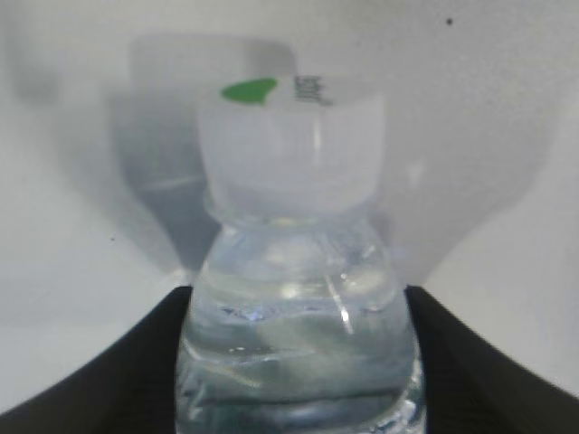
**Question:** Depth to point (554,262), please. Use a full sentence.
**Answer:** The estimated depth of point (554,262) from the camera is 5 in.

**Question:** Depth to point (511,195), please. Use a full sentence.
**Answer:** The estimated depth of point (511,195) from the camera is 5 in.

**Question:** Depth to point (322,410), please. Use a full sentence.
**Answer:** The estimated depth of point (322,410) from the camera is 3 in.

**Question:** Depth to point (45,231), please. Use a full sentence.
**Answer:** The estimated depth of point (45,231) from the camera is 5 in.

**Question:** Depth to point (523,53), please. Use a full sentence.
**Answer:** The estimated depth of point (523,53) from the camera is 4 in.

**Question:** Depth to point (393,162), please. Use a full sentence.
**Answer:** The estimated depth of point (393,162) from the camera is 4 in.

